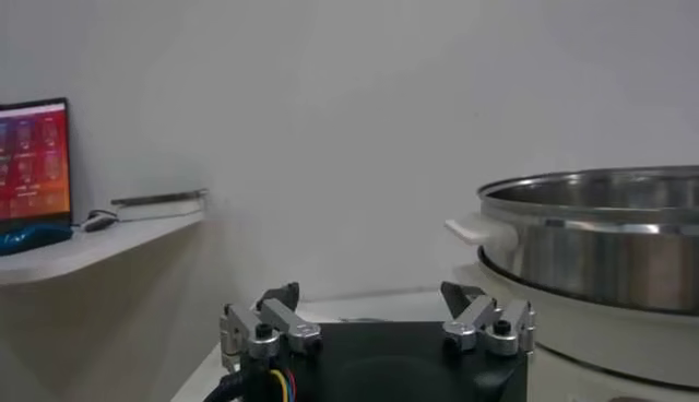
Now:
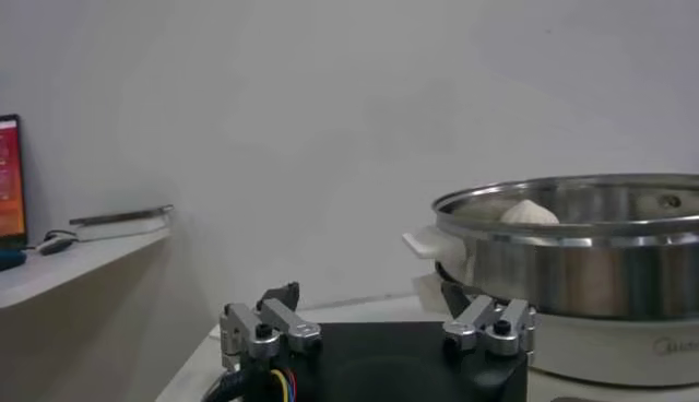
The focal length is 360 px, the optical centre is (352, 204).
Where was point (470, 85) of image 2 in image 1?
[511, 76]
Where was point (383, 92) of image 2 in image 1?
[421, 81]
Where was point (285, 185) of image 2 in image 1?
[318, 173]
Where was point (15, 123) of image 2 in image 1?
[64, 106]
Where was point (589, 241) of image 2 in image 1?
[655, 228]
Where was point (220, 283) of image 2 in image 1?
[250, 269]
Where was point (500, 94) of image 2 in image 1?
[543, 85]
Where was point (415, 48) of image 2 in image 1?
[455, 37]
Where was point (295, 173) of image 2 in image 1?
[328, 161]
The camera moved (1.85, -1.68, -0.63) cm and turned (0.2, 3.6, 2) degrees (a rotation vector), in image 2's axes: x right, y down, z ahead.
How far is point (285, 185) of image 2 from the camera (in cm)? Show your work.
Same point in image 1: (318, 173)
Lens distortion: small
With the camera's turn undone = (318, 173) rotated by (-0.2, -3.6, -2) degrees = (294, 176)
Disparity in x = 294 − 285 = 9 px, too small to triangulate
Estimated depth ≈ 68.5 cm
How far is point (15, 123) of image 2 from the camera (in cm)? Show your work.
Same point in image 1: (64, 106)
Lens distortion: small
With the camera's turn undone = (64, 106) rotated by (-0.2, -3.6, -2) degrees = (22, 113)
Disparity in y = 113 − 123 = -10 px
Pixels from centre = 113 − 204 = -91 px
Depth = (focal length × move down − pixels from centre × move ahead) / disparity = (360 × (-1.68) − (-91) × (-0.63)) / (-10) = (-604.8 − 57.33) / (-10) = -662.13 / (-10) = 66.2 cm
